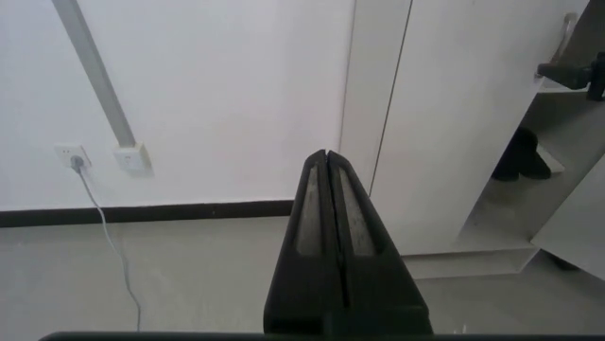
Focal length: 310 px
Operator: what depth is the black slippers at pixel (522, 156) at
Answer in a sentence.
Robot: From where the picture was taken, the black slippers at pixel (522, 156) are about 0.689 metres away.
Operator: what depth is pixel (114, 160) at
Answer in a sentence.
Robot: From where the picture was taken, pixel (114, 160) is about 0.793 metres away.
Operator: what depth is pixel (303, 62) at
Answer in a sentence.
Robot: From where the picture was taken, pixel (303, 62) is about 0.679 metres away.
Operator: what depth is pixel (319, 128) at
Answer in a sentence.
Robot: From where the picture was taken, pixel (319, 128) is about 0.787 metres away.
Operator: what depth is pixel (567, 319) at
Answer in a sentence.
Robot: From where the picture was taken, pixel (567, 319) is about 0.806 metres away.
